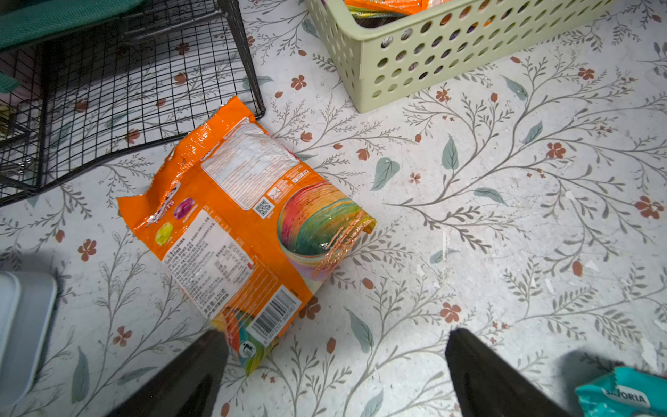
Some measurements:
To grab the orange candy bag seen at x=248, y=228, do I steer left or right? Left, I think.
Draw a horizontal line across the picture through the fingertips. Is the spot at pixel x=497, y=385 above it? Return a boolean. False.
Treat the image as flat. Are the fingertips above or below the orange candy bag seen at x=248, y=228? In the image, the fingertips are below the orange candy bag seen at x=248, y=228.
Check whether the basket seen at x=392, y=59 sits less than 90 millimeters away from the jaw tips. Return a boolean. False
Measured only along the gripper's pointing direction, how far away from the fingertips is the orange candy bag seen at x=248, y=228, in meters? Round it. The orange candy bag seen at x=248, y=228: 0.08 meters.
